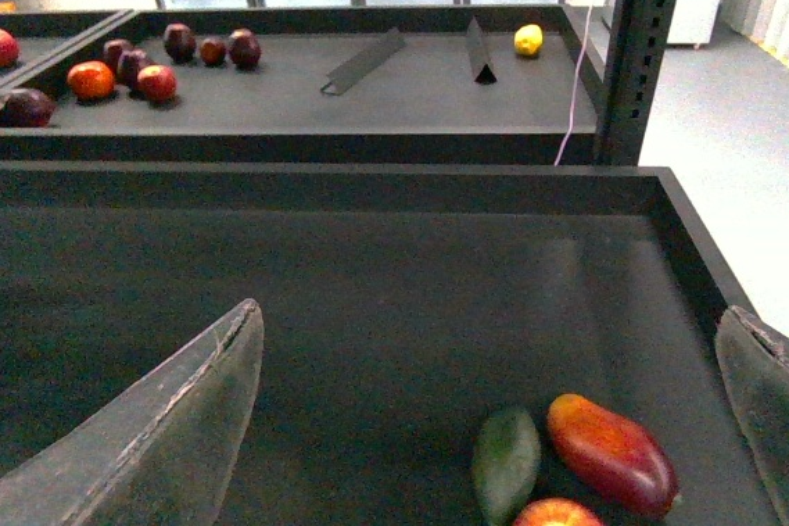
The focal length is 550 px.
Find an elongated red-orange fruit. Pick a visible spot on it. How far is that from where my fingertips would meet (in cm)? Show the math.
Where the fingertips would meet: at (487, 323), depth ~ 10.0 cm
Elongated red-orange fruit: at (612, 453), depth ~ 46.1 cm
Forward = object depth - fingertip depth = 46.1 - 10.0 = 36.1 cm
Right of the fingertips ~ 13.3 cm
Down from the fingertips ~ 19.1 cm
Total distance = sqrt(forward**2 + right**2 + down**2) = sqrt(36.1**2 + 13.3**2 + 19.1**2) = 43.0 cm
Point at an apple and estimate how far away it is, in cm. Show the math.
Location: (158, 78)
Edges: (137, 83), (176, 83)
Size in pixels = 176 - 137 = 39 px
Real size ~ 7.8 cm
Depth = focal length * real size / size in pixels = 550 * 7.8 / 39 = 110.0 cm
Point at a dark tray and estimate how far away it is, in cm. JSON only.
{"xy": [433, 297], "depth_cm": 68.9}
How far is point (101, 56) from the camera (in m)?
1.35
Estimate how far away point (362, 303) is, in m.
0.68
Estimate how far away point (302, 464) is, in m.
0.50
